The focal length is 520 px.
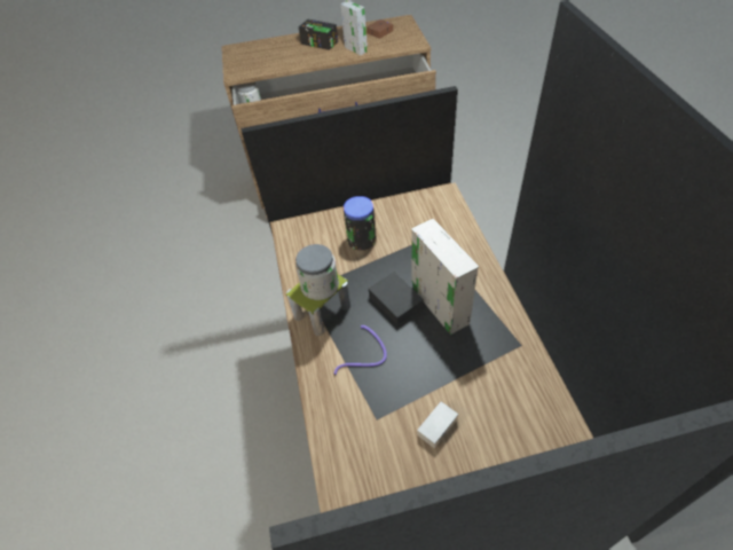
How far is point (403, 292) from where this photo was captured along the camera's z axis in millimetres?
1268

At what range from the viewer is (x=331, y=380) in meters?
1.169

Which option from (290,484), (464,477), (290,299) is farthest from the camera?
(290,484)

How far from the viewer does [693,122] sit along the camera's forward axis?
0.908 meters

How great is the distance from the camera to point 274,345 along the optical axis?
198.2cm

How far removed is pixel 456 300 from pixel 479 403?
0.225 metres

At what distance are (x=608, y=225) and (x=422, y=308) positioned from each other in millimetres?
484

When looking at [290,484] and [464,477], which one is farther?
[290,484]

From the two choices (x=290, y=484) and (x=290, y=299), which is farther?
(x=290, y=484)

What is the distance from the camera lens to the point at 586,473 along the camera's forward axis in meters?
0.581

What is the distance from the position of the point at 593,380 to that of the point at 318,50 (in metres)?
1.577

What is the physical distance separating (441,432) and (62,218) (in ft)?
7.487

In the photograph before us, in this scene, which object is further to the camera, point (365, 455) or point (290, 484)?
point (290, 484)

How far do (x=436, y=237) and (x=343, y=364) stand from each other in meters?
0.357

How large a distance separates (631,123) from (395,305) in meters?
0.637

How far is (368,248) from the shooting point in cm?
140.4

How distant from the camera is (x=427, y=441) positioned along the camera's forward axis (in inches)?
41.65

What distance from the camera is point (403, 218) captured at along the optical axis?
1481 millimetres

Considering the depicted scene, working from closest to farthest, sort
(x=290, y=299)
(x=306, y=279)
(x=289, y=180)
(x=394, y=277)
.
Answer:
(x=306, y=279) → (x=290, y=299) → (x=394, y=277) → (x=289, y=180)

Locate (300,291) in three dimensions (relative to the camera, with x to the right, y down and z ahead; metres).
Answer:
(-0.154, 0.039, 1.212)

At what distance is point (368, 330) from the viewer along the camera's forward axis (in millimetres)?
1244

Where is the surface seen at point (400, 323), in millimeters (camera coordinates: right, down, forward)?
(81, 117, 1252)

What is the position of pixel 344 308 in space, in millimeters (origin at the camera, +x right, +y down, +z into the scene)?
(-55, 84, 1286)
